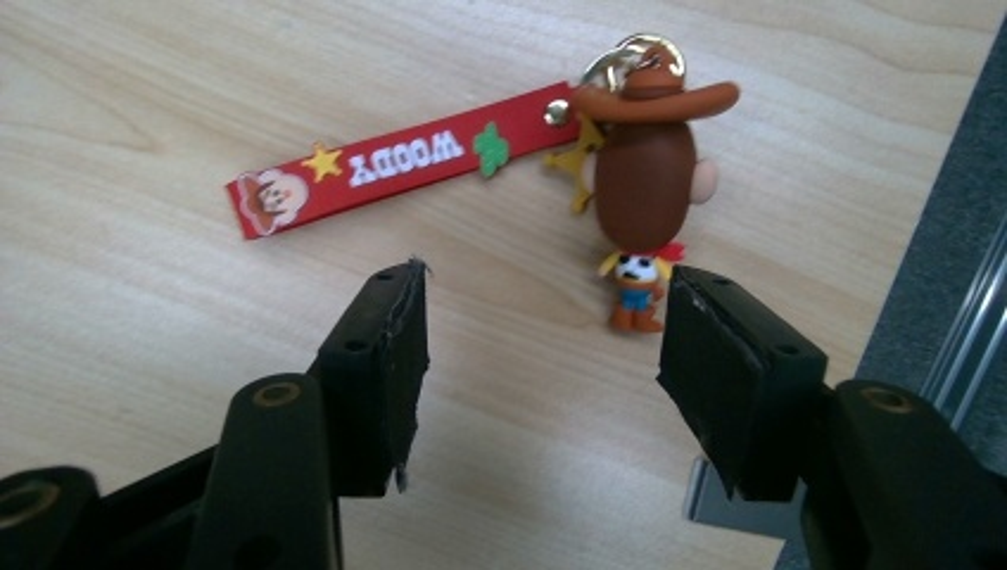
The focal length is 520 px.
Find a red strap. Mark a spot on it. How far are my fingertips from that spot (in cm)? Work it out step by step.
Where the fingertips would meet: pixel (543, 314), depth: about 11.2 cm
Red strap: pixel (333, 181), depth: about 14.2 cm
Forward = object depth - fingertip depth = 14.2 - 11.2 = 3.0 cm
Right of the fingertips: about -5.5 cm
Down from the fingertips: about -3.5 cm
Distance = sqrt(forward^2 + right^2 + down^2) = sqrt(3.0^2 + (-5.5)^2 + (-3.5)^2) = 7.2 cm
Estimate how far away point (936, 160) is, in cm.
15.9
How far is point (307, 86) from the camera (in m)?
0.153
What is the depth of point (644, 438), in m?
0.164
